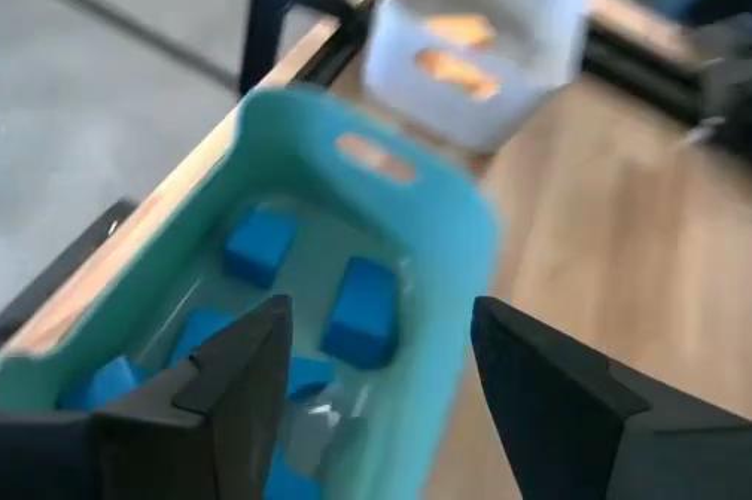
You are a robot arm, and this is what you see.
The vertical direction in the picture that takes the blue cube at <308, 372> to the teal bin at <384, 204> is up.
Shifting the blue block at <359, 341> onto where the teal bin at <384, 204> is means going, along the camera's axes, 0.015 metres to the right, 0.073 metres up and 0.030 metres forward.
